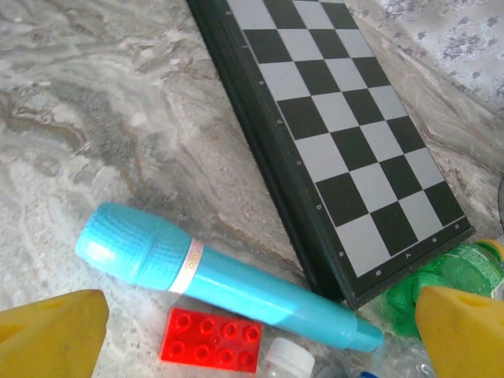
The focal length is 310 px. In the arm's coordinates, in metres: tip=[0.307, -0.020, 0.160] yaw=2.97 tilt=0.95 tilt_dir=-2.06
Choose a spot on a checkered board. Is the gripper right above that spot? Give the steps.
Checkered board: at (370, 210)
Going straight down, the gripper lands at: (183, 320)
Gap right in the image ≈ 0.146 m
Gap up in the image ≈ 0.087 m
Image right, in the arm's axes = (cos(yaw), sin(yaw)) = (cos(2.97), sin(2.97)) = (-0.985, 0.171)
Image up, in the arm's axes = (-sin(yaw), cos(yaw)) = (-0.171, -0.985)
Move = gap right * image right + gap up * image up = 0.146 * (-0.985, 0.171) + 0.087 * (-0.171, -0.985) = (-0.159, -0.061) m
New position = tip + move = (0.307, -0.020) + (-0.159, -0.061) = (0.148, -0.081) m
Distance to move = sqrt((-0.159)^2 + (-0.061)^2) = 0.170 m
Lined up (within 0.02 m)? 0.170 >= 0.02, so no
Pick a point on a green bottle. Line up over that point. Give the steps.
Green bottle: at (471, 268)
Going straight down, the gripper lands at: (183, 320)
Gap right in the image ≈ 0.233 m
Gap up in the image ≈ 0.042 m
Image right, in the arm's axes = (cos(yaw), sin(yaw)) = (cos(2.97), sin(2.97)) = (-0.985, 0.171)
Image up, in the arm's axes = (-sin(yaw), cos(yaw)) = (-0.171, -0.985)
Move = gap right * image right + gap up * image up = 0.233 * (-0.985, 0.171) + 0.042 * (-0.171, -0.985) = (-0.237, -0.002) m
New position = tip + move = (0.307, -0.020) + (-0.237, -0.002) = (0.070, -0.022) m
Distance to move = sqrt((-0.237)^2 + (-0.002)^2) = 0.237 m
Lined up to begin with (within 0.02 m)? 0.237 >= 0.02, so no
